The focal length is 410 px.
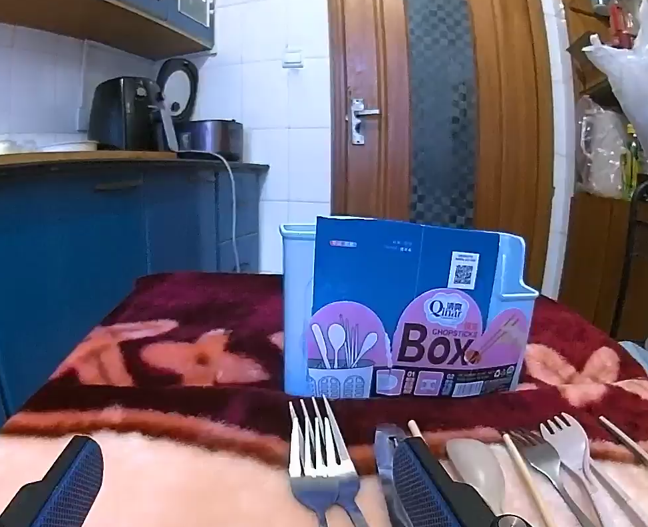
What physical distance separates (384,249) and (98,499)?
8.20 inches

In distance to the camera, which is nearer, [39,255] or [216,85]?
[39,255]

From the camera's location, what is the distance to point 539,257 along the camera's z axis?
1.46m

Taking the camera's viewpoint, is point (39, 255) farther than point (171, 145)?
No

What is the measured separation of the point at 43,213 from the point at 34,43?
85.4cm

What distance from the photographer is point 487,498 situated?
0.534 ft

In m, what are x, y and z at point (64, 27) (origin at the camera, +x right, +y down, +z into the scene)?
(-0.794, -0.840, 1.007)

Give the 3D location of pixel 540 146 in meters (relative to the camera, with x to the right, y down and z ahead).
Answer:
(0.843, -0.471, 1.387)

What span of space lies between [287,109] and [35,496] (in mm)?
1653

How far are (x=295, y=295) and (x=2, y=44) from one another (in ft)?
4.23

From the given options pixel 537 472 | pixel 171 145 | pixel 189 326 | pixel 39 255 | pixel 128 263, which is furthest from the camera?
pixel 171 145

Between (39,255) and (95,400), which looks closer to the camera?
(95,400)

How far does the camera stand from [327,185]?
1605 mm

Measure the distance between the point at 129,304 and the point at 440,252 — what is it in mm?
340

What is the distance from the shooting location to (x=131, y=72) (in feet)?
4.75

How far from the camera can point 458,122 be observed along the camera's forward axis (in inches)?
56.77

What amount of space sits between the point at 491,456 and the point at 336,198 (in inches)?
56.18

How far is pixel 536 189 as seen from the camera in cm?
142.4

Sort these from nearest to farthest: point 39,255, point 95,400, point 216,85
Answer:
point 95,400 → point 39,255 → point 216,85

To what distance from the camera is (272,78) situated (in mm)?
1553

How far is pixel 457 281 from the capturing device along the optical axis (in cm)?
25.6

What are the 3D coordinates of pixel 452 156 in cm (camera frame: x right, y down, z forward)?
(49.0, -41.3, 147.2)

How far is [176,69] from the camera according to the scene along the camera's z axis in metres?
1.42
